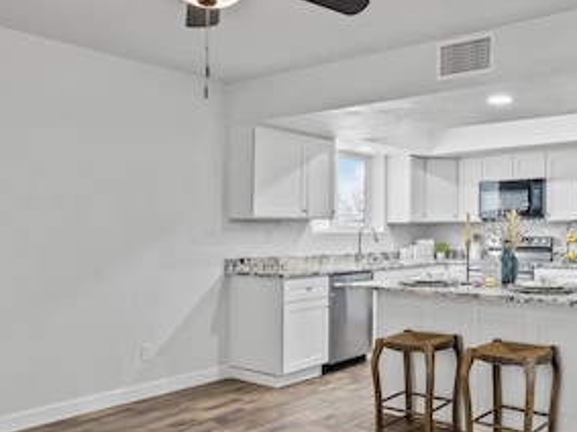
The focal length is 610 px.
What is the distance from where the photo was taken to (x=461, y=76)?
11.8 feet

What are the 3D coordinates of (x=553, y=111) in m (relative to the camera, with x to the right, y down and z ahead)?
(1.92, -0.77, 4.19)

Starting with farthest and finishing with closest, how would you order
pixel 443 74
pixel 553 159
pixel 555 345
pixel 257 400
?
pixel 553 159 > pixel 257 400 > pixel 443 74 > pixel 555 345

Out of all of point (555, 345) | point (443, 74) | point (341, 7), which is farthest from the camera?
point (443, 74)

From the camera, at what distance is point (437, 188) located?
6941 millimetres

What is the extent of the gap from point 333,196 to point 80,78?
232cm

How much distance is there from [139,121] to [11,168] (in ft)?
3.08

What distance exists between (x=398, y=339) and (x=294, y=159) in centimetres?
230

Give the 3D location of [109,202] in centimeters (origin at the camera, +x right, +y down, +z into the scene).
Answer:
(-120, -9, 457)

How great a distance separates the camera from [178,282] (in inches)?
194

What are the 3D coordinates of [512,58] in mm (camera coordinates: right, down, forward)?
(1285, -908, 3362)

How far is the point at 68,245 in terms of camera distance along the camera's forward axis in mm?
4369

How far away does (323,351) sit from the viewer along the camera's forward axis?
5.07 metres

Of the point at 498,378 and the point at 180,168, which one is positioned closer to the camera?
the point at 498,378

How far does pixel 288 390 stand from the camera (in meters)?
4.68

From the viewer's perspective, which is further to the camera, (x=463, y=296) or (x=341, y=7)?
(x=463, y=296)

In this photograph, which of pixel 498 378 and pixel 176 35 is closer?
pixel 498 378

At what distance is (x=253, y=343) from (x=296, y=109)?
6.15 ft

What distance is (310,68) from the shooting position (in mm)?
4558

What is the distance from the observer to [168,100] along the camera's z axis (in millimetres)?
4907

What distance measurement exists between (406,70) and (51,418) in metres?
3.18

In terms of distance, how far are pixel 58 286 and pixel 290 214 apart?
1877mm

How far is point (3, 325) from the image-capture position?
4084 millimetres
